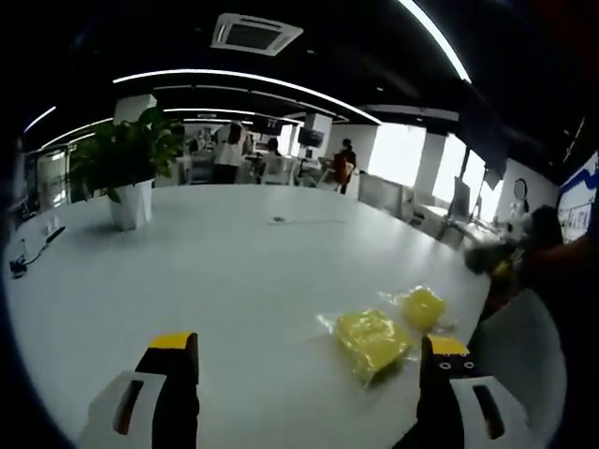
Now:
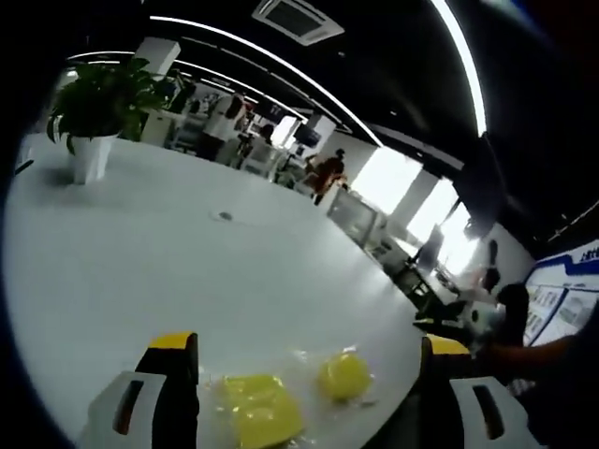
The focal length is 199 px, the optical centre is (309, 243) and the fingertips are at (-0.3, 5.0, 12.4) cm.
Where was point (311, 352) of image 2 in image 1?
[394, 295]
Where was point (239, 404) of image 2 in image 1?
[359, 334]
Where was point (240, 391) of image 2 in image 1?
[357, 324]
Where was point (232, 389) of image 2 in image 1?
[350, 324]
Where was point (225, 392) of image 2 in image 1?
[344, 328]
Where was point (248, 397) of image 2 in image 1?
[365, 327]
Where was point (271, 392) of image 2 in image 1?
[380, 320]
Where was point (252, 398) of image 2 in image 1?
[368, 327]
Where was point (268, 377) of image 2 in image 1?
[375, 311]
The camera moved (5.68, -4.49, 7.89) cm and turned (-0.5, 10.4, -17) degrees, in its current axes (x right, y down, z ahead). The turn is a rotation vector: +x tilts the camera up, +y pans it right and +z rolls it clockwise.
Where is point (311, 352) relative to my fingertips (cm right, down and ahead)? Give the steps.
Same point in image 1: (394, 295)
Lens distortion: too large to triangulate
Estimated depth: about 29.4 cm
Right of the camera: about 0.2 cm
Down from the camera: about 18.0 cm
From the fingertips = (right, down, depth) - fingertips = (0.2, 18.0, 29.4) - (-0.3, 5.0, 12.4) = (0.5, 13.0, 17.0) cm
Would the fingertips close on that exact spot? no
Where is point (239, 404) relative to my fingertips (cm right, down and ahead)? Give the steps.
Same point in image 1: (359, 334)
Lens distortion: too large to triangulate
Estimated depth: about 13.7 cm
Right of the camera: about -6.9 cm
Down from the camera: about 15.8 cm
From the fingertips = (right, down, depth) - fingertips = (-6.9, 15.8, 13.7) - (-0.3, 5.0, 12.4) = (-6.6, 10.8, 1.3) cm
Would the fingertips close on that exact spot? no
